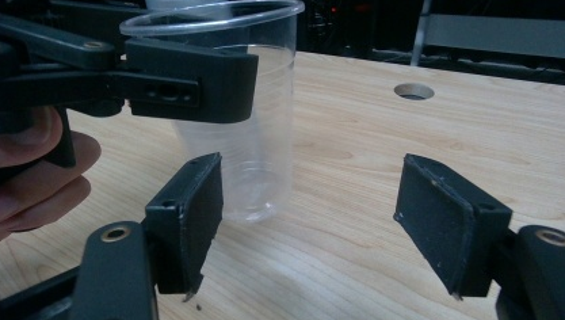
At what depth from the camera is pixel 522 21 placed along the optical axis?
1.254 m

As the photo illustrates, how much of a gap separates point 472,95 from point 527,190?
169 millimetres

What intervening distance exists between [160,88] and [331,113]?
288 mm

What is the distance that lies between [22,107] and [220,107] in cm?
5.1

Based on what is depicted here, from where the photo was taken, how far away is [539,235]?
0.206ft

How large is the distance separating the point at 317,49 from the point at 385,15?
521mm

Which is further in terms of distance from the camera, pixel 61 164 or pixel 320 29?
pixel 320 29

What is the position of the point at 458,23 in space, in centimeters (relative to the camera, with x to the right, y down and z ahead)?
(82.6, -63.8, 137.3)

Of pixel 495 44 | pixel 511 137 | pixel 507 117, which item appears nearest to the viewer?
pixel 511 137

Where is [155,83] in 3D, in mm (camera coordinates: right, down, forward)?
(-38, -23, 88)

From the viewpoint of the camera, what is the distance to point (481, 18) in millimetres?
1317

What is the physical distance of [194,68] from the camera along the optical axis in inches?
3.53

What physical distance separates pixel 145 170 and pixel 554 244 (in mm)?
306

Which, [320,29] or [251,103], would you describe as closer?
[251,103]

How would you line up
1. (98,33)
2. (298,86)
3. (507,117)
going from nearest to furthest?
(98,33) < (507,117) < (298,86)

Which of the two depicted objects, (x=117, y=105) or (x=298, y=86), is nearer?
(x=117, y=105)

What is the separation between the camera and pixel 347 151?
0.976ft

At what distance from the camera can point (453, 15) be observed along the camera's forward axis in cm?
137.3

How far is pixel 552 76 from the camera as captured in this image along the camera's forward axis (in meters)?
1.581

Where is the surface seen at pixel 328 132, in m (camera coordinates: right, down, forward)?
(0.051, -0.031, 0.326)

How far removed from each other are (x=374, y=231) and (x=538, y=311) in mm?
171

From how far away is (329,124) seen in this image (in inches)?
13.34

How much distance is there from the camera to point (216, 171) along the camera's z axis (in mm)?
94
